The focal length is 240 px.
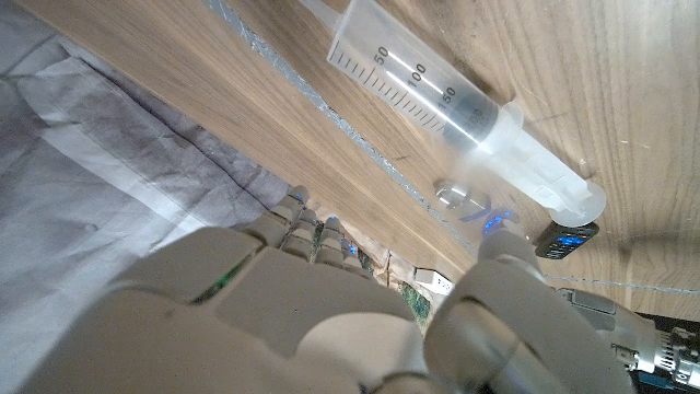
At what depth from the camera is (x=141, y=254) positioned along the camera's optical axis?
385mm

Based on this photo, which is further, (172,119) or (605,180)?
(172,119)

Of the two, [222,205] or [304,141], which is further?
[222,205]

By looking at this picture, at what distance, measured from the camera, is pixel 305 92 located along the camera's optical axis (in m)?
0.286

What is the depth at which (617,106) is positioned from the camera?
197 mm

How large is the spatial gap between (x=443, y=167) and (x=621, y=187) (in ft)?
0.615

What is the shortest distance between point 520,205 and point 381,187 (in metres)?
0.211

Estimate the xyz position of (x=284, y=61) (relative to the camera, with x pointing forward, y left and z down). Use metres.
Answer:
(0.257, 0.073, -0.140)

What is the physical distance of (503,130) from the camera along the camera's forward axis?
205 millimetres

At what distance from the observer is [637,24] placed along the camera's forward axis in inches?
5.97

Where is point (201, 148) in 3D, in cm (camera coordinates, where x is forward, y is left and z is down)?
(43.7, 27.2, -9.5)

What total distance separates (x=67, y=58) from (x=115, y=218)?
0.681 ft

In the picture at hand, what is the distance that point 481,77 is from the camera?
0.684 ft

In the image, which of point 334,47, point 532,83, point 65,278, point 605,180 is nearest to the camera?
point 334,47

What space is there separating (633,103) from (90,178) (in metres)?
0.600

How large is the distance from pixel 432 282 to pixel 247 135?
0.696 metres

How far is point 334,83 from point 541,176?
23.2cm

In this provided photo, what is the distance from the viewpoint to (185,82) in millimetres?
337

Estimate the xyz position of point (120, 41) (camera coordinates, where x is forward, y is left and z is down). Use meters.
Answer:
(0.303, 0.289, -0.188)

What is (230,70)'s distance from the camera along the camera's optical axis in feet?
0.960

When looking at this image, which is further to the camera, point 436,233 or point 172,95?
point 436,233

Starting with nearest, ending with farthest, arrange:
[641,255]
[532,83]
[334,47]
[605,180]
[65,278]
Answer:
1. [334,47]
2. [532,83]
3. [605,180]
4. [65,278]
5. [641,255]

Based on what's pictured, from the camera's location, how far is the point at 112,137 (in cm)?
35.6
